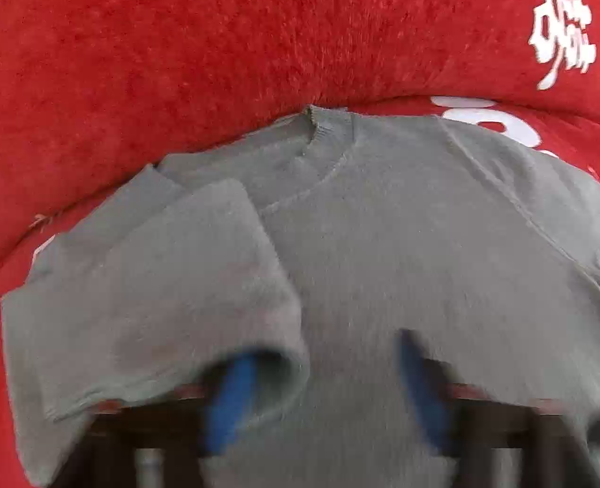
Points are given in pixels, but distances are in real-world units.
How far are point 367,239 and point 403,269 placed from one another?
3.0 cm

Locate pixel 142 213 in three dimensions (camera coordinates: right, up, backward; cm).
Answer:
(-11.5, 2.3, -19.1)

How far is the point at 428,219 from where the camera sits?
0.192 metres

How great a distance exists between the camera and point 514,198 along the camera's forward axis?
205mm

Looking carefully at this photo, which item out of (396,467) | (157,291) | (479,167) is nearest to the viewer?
(396,467)

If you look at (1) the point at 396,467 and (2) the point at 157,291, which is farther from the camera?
(2) the point at 157,291

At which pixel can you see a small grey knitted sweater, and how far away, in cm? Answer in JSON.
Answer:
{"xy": [396, 230], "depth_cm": 18.9}

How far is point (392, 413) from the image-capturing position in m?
0.127

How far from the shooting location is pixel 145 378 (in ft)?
0.407

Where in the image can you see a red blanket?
(184, 32)

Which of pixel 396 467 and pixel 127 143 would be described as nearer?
pixel 396 467

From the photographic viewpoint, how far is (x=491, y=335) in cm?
15.0

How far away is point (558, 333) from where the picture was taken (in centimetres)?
14.5

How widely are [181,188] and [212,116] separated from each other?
61 mm

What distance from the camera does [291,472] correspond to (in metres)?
0.112

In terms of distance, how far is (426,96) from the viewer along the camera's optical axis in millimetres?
282

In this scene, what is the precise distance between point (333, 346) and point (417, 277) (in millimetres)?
68

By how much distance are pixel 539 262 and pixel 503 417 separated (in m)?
0.183

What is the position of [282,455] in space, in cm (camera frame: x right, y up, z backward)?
(-1.1, -10.5, -12.0)
